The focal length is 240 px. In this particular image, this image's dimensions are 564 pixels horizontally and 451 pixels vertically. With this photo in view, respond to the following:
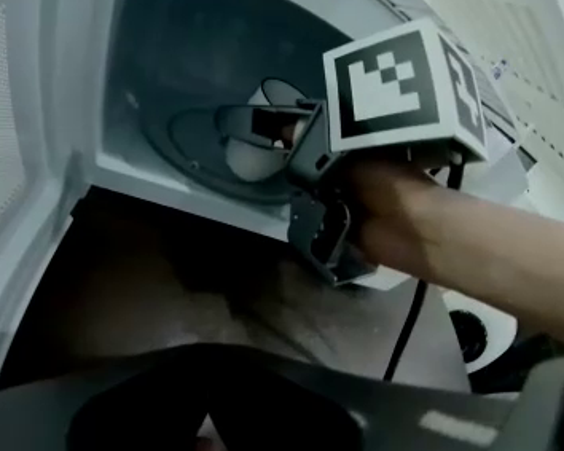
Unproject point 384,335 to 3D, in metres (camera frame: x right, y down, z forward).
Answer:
(0.151, 0.151, 0.330)

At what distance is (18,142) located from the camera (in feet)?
0.24

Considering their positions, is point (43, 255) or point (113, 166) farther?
point (113, 166)

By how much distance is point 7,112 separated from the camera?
0.06m

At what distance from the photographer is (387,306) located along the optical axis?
1.214 feet

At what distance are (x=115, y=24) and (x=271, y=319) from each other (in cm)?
28.5

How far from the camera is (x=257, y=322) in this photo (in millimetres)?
223

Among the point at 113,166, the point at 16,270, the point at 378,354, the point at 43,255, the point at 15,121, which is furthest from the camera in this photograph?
the point at 378,354

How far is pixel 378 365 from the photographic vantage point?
296 millimetres

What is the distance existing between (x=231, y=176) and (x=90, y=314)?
0.661 feet

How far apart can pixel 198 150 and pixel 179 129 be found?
0.139ft

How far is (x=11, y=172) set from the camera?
0.07m

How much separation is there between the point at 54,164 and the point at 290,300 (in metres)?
0.26

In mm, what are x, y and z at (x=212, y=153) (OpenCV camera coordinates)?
(-80, -88, 275)

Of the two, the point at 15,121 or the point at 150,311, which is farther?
the point at 150,311

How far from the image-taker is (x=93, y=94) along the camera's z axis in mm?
127

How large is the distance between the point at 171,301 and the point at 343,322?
0.21m

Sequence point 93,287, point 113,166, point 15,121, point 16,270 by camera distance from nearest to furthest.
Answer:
point 15,121 → point 16,270 → point 93,287 → point 113,166

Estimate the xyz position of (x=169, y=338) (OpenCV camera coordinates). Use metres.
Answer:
(-0.083, 0.090, 0.161)

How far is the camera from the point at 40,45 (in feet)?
0.20

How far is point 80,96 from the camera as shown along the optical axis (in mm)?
113

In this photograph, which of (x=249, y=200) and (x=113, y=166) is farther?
(x=249, y=200)

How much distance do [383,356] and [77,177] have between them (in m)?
0.41
